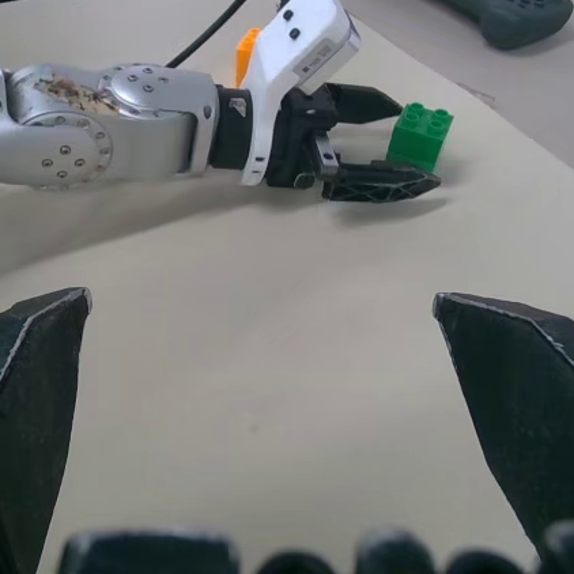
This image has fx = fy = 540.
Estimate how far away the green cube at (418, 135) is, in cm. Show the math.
True size ≈ 3.0 cm
Edges: (393, 128), (443, 143)
Size in pixels = √((443 - 393)² + (143 - 128)²) = 52 px
Depth = focal length × true size / size in pixels = 540 × 3.0 / 52 = 31.2 cm
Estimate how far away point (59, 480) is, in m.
0.08
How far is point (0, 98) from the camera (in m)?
0.26
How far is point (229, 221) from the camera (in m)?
0.32
